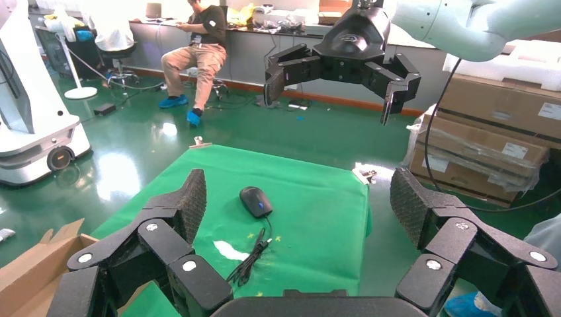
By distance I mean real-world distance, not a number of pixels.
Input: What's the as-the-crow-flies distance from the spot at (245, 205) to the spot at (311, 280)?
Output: 0.257 m
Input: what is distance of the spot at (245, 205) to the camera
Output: 0.732 m
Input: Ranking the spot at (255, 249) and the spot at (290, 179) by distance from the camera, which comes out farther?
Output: the spot at (290, 179)
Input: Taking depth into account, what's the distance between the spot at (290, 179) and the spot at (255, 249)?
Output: 0.273 m
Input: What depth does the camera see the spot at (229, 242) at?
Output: 0.636 m
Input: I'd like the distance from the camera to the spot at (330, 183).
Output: 0.830 m
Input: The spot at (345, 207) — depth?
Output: 0.748 m
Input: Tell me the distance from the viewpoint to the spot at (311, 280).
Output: 0.567 m
